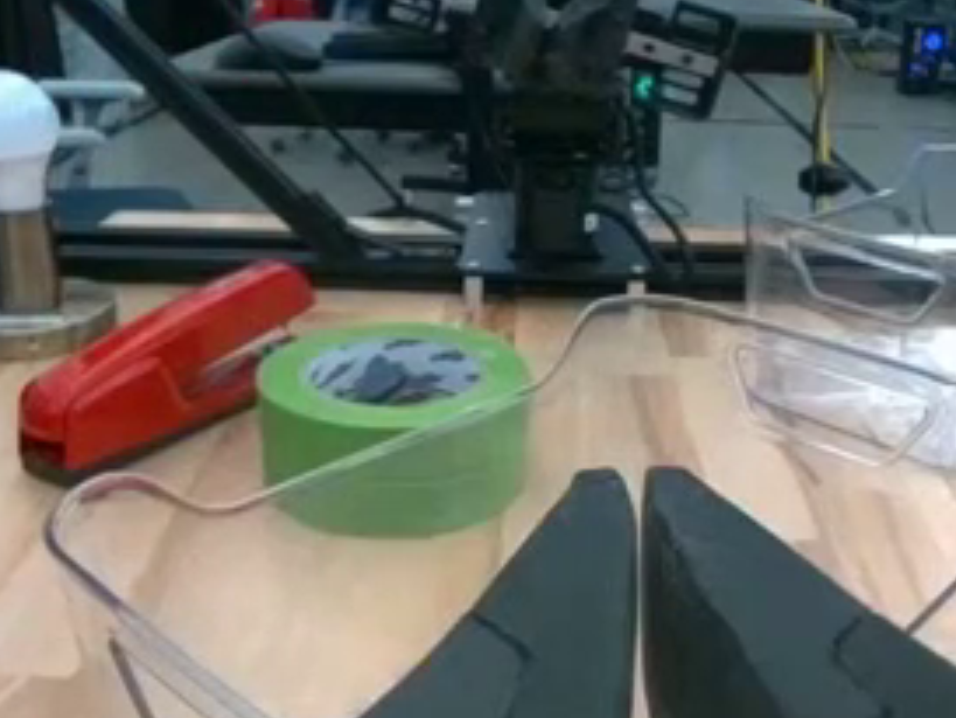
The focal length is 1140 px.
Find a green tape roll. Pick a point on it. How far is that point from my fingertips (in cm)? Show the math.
Where the fingertips would meet: at (641, 517), depth ≈ 10.9 cm
Green tape roll: at (358, 383), depth ≈ 50.3 cm
Ahead = object depth - fingertip depth = 50.3 - 10.9 = 39.4 cm
Right of the fingertips ≈ -8.7 cm
Down from the fingertips ≈ 0.8 cm
Straight-line distance = √(ahead² + right² + down²) = √(39.4² + (-8.7)² + 0.8²) = 40.4 cm
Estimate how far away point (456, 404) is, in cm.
48.1
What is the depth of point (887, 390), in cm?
58.0
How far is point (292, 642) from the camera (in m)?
0.401
